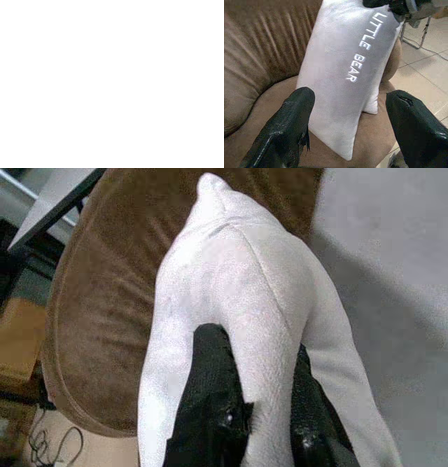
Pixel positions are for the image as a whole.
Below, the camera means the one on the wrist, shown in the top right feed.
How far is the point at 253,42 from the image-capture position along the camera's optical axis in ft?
1.79

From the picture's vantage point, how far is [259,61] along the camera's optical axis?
1.885ft

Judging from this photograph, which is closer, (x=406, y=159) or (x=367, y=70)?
(x=406, y=159)

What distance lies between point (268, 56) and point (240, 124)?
0.919ft

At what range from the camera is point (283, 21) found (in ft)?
1.92

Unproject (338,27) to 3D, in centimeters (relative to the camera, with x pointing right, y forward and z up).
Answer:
(0.0, 34.7, 13.7)

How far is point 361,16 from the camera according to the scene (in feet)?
1.04

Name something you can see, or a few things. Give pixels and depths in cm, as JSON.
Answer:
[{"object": "lettered pillow", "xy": [343, 70], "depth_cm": 34.8}]

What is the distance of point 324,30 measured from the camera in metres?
0.38

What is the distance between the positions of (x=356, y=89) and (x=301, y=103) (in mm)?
287

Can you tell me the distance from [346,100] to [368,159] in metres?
0.25

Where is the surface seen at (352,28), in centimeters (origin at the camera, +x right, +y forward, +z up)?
(3.3, 32.6, 12.7)

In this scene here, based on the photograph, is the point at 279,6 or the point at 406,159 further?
the point at 279,6

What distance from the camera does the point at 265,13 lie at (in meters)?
0.55

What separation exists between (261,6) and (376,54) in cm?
49.6

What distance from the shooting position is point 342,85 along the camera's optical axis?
0.36 meters

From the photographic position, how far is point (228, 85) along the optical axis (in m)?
0.47

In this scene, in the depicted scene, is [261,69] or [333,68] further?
[261,69]
